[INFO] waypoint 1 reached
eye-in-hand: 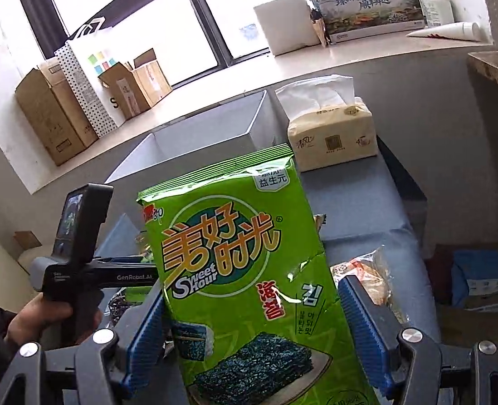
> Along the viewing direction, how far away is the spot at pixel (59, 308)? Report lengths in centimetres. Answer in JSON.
{"value_cm": 19.6}
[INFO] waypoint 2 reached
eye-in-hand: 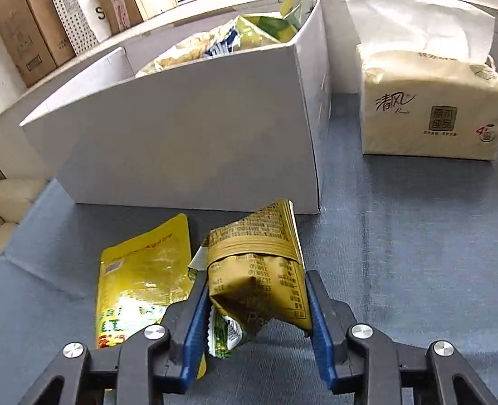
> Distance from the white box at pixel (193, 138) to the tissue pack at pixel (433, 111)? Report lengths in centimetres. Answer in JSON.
{"value_cm": 17.8}
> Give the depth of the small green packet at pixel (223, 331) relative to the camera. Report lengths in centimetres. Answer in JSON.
{"value_cm": 10.2}
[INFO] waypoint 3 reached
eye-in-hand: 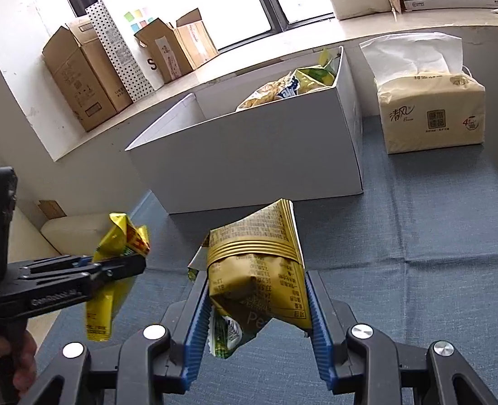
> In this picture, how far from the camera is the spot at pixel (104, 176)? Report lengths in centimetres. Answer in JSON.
{"value_cm": 76.5}
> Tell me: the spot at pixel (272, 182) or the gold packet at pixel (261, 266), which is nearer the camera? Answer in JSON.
{"value": "gold packet at pixel (261, 266)"}
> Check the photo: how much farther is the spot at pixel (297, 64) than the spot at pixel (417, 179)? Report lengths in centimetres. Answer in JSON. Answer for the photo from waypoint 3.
{"value_cm": 13.5}
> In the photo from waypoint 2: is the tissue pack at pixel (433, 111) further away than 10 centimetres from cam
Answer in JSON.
{"value": true}
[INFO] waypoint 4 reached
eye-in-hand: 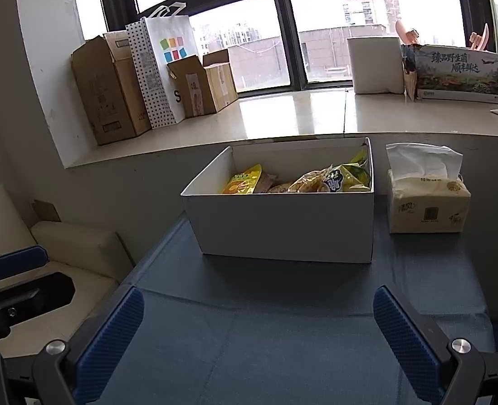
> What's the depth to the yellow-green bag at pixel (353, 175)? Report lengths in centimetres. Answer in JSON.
{"value_cm": 37.9}
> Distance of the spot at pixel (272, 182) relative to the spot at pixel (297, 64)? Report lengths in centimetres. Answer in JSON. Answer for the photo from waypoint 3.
{"value_cm": 21.8}
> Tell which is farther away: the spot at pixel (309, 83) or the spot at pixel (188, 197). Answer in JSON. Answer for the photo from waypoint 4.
{"value": "spot at pixel (309, 83)"}
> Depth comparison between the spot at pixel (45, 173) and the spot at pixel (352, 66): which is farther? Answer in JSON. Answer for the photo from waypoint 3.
{"value": "spot at pixel (45, 173)"}
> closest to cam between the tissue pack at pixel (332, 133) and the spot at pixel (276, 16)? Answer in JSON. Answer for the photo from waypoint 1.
{"value": "tissue pack at pixel (332, 133)"}
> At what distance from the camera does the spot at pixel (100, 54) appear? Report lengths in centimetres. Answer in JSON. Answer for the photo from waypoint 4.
{"value_cm": 75.3}
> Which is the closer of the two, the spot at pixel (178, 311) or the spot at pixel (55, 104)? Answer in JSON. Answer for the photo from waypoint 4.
{"value": "spot at pixel (178, 311)"}
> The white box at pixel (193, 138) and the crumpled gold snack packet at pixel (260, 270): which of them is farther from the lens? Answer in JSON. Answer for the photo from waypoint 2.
{"value": "white box"}
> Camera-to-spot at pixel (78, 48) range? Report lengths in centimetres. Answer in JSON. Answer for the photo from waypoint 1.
{"value_cm": 75.2}
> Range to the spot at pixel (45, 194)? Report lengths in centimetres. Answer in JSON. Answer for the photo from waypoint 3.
{"value_cm": 103.2}
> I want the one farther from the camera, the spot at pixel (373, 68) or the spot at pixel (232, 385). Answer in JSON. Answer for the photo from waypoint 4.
{"value": "spot at pixel (373, 68)"}
